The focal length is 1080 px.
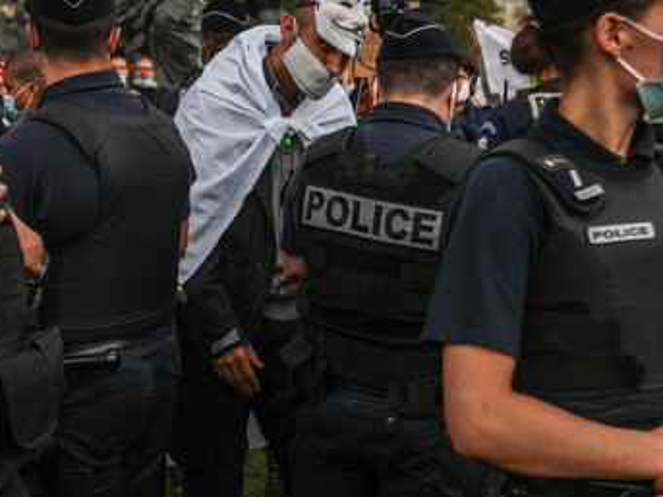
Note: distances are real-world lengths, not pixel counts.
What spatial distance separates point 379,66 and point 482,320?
2097 millimetres

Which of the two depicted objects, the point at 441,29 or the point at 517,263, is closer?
the point at 517,263

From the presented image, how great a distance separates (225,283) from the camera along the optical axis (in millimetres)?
4802

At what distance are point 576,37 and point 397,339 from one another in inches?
64.2

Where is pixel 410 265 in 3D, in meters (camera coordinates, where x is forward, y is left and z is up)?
(3.79, -0.27, -0.06)

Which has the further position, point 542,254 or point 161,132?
point 161,132

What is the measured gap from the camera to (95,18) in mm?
3930

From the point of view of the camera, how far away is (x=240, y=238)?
4.84m

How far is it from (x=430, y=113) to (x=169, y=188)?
100 centimetres

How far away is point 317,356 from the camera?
4.03 meters

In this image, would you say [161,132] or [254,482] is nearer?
[161,132]

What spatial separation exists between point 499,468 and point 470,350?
290mm

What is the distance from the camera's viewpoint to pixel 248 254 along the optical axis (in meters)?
4.83

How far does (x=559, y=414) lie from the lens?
7.35 ft

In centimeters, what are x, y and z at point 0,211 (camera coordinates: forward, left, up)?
(224, 70, 8)

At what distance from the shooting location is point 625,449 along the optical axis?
88.0 inches

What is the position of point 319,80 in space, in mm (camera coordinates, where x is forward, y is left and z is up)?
(4933, 53, 767)

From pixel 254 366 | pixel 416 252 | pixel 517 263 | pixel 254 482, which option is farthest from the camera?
pixel 254 482

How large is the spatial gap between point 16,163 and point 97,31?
25.7 inches

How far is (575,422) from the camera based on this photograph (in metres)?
2.24

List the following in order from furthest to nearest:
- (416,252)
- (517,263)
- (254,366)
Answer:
(254,366), (416,252), (517,263)

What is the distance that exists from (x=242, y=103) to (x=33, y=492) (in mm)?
2035

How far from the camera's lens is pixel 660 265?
7.66 feet
